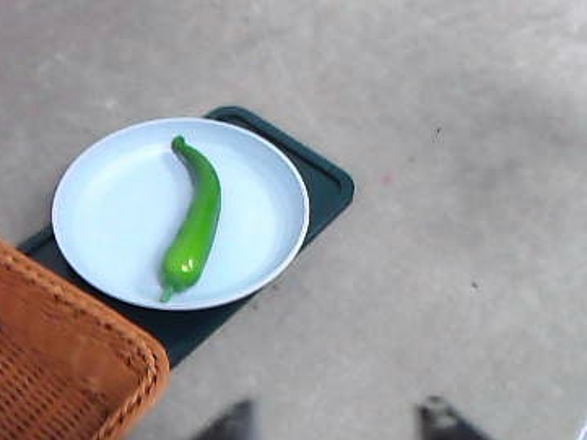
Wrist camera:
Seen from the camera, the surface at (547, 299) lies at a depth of 23.5 in.
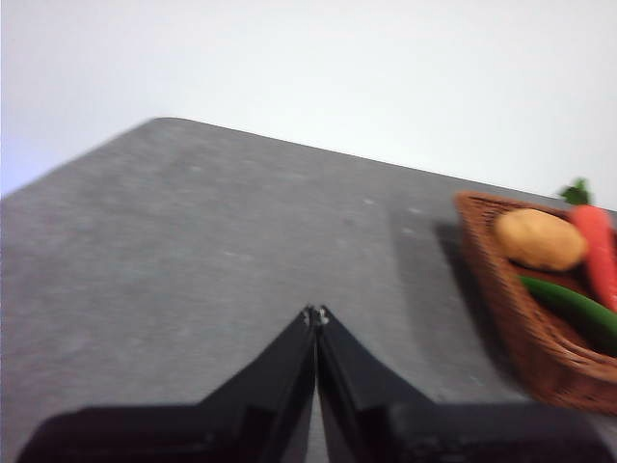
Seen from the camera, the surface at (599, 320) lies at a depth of 14.4 in.
